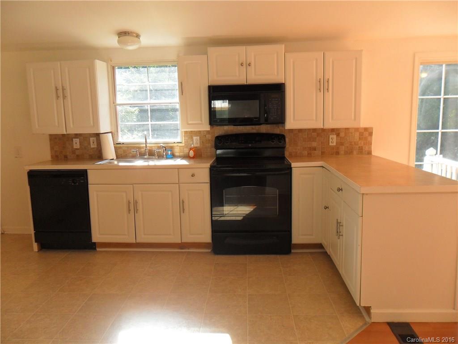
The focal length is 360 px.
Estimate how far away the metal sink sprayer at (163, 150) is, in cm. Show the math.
Edges: (162, 144), (165, 158)
Actual size ≈ 15.8 cm
Apparent size = √((165 - 162)² + (158 - 144)²) = 14 px
Depth = focal length · actual size / apparent size = 360 · 15.8 / 14 = 406.3 cm
